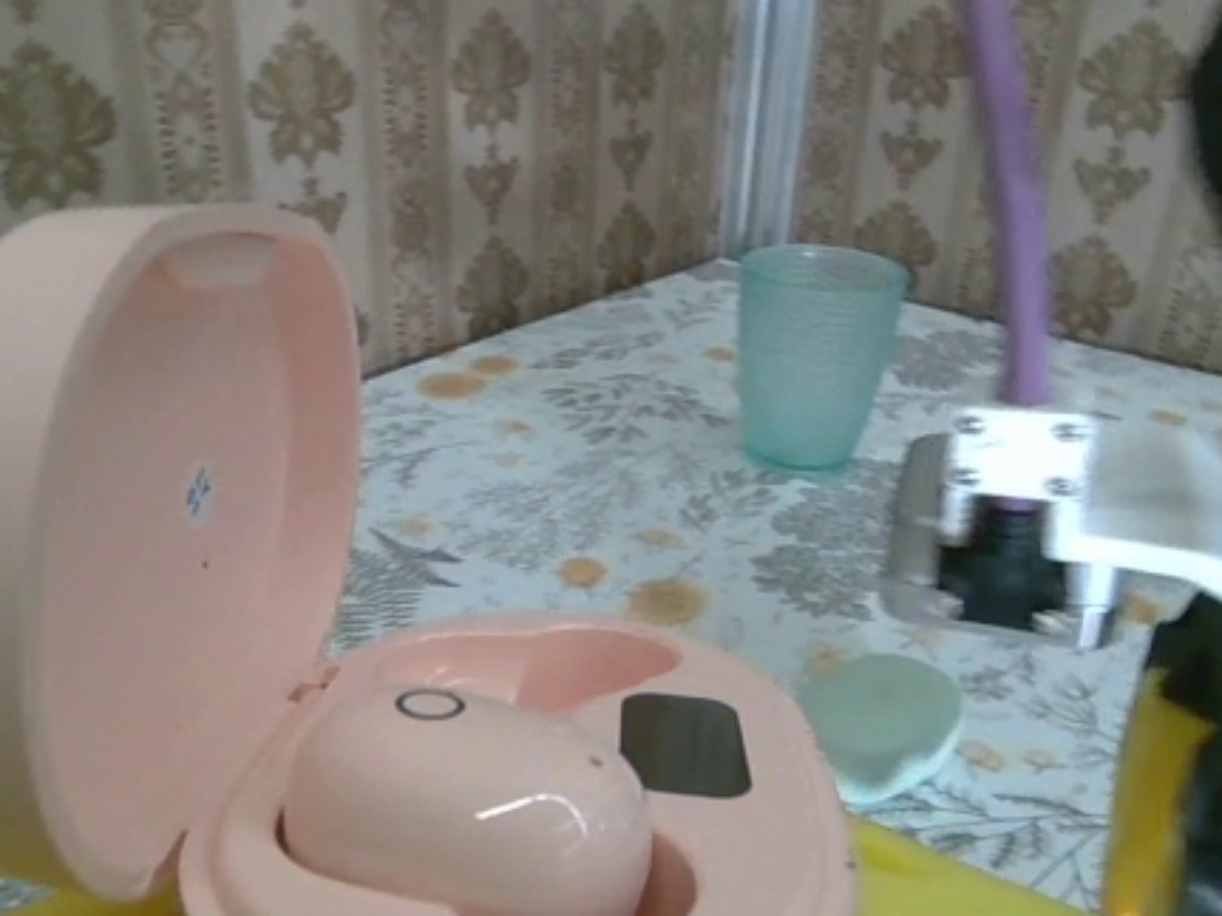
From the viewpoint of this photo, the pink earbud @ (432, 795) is 5.9 centimeters away.
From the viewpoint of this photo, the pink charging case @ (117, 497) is 7.1 centimeters away.
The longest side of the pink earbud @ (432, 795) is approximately 2.1 centimeters.
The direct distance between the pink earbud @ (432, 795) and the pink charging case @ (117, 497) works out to 2.9 centimeters.
